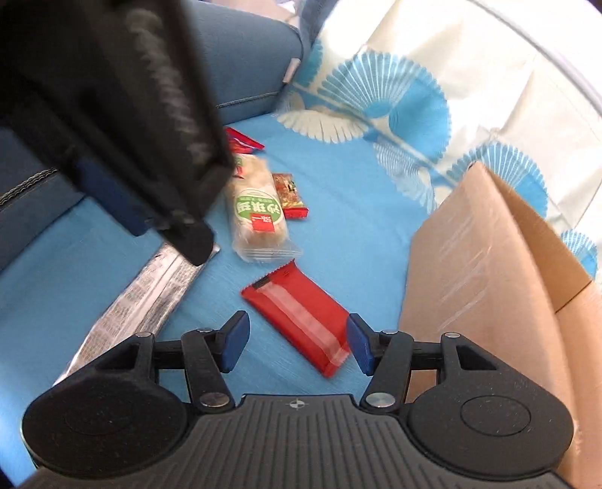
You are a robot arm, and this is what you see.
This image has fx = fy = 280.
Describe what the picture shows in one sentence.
A black gripper with blue-tipped fingers is above a blue cloth surface holding several wrapped packets, with a cardboard box on the right and shell-patterned fabric behind.

How far does the camera sit from the red bar near column 297, row 312 (cm)? Number only.
18.8

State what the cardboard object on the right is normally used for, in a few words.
Storing or shipping items

Relative to the camera, is the surface at column 288, row 320 farther off than the surface at column 489, row 322? Write 1 for yes and 0 for no.
1

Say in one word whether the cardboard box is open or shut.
Open

